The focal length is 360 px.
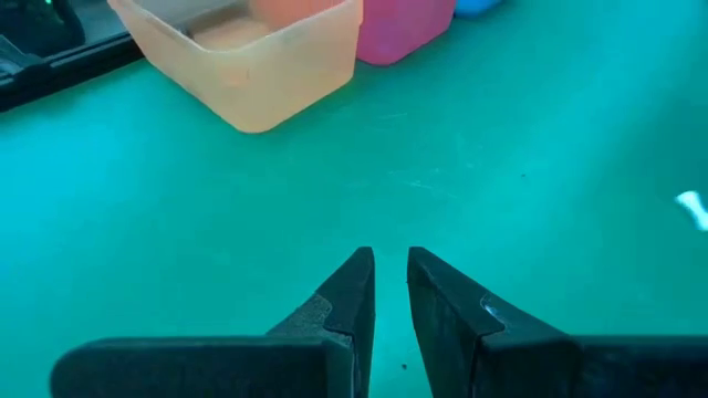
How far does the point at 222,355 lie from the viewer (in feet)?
0.116

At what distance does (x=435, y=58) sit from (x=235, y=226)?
0.850ft

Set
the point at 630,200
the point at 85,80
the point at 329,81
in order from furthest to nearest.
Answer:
1. the point at 85,80
2. the point at 329,81
3. the point at 630,200

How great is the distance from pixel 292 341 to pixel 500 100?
32.3 cm

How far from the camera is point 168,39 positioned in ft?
0.815

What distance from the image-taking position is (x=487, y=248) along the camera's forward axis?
217mm

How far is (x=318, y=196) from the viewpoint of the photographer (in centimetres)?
24.5

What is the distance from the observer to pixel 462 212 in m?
0.234

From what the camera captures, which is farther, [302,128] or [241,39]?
[241,39]

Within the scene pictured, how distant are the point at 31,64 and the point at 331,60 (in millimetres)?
288

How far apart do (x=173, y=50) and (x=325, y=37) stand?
11.2cm

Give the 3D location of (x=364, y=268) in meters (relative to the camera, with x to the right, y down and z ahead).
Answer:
(0.002, 0.017, 0.090)

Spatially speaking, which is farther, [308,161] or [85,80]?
[85,80]

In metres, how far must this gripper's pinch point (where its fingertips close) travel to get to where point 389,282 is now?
0.098

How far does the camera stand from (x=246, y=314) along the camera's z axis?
0.634 ft

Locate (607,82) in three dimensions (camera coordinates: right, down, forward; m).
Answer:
(0.236, -0.111, 0.335)

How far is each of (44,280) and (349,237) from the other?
181 mm

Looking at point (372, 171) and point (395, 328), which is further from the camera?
point (372, 171)

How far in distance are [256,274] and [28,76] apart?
0.323 meters

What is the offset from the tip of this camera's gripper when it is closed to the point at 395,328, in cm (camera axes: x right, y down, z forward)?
(0.9, 4.8, 7.7)

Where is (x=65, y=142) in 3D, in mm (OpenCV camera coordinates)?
(-240, -47, 290)

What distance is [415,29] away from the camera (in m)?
0.354

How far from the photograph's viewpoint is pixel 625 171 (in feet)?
0.845

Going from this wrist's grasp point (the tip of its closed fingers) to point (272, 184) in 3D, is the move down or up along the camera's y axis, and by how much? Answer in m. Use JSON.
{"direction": "up", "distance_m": 0.030}

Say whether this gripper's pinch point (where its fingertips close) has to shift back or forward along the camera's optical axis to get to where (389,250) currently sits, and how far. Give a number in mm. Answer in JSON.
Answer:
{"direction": "forward", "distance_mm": 107}

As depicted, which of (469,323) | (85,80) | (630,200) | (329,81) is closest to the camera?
(469,323)

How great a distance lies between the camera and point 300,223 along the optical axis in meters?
0.231
